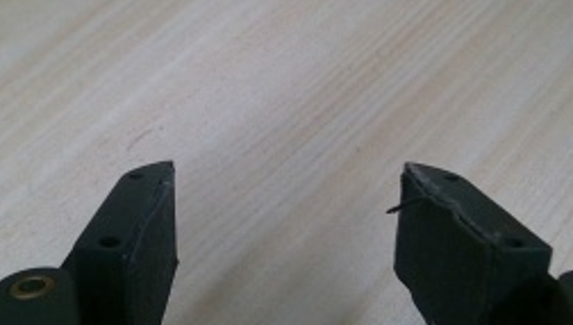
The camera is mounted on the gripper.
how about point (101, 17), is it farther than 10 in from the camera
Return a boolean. false
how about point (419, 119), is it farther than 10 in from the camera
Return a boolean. false
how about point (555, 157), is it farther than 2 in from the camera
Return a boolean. true
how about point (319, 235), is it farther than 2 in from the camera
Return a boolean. true
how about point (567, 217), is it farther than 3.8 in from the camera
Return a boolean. true
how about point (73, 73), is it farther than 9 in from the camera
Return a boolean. false
